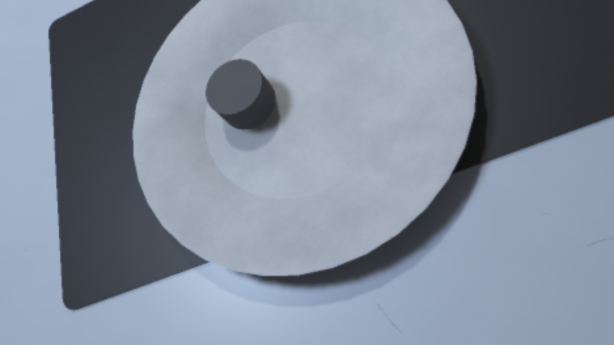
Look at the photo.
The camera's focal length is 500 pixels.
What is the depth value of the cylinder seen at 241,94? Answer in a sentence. Measured from the camera, the cylinder seen at 241,94 is 29.7 cm away.
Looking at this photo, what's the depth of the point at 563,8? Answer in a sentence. Relative to the camera, the point at 563,8 sits at a depth of 28.5 cm.
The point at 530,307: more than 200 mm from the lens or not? Yes.
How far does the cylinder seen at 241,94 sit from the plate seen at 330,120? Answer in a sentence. The distance of the plate seen at 330,120 from the cylinder seen at 241,94 is about 5.6 cm.
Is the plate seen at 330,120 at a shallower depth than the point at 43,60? Yes.
